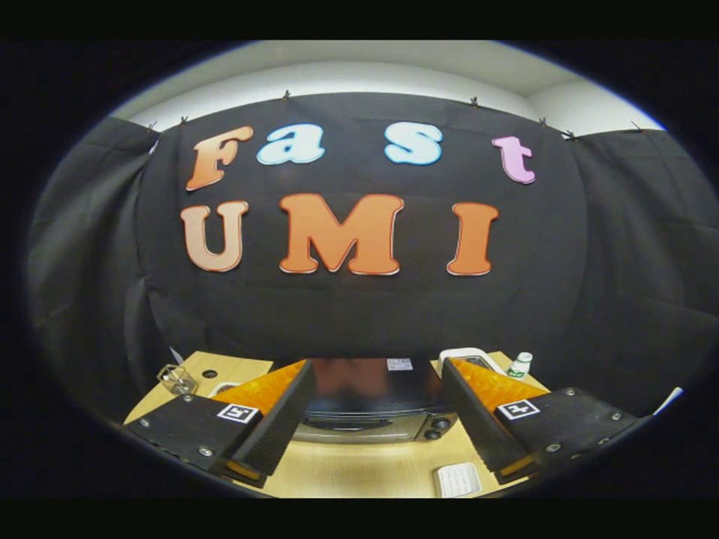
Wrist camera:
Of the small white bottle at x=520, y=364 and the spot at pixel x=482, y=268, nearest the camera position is the small white bottle at x=520, y=364.
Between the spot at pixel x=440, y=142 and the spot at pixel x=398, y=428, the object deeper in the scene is the spot at pixel x=440, y=142.
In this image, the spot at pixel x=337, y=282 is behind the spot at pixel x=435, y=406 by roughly 347 mm.
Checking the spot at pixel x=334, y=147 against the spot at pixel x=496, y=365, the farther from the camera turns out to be the spot at pixel x=334, y=147.
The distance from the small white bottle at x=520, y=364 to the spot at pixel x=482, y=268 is 342 mm.
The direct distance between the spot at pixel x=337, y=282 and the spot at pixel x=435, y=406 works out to 445 mm.
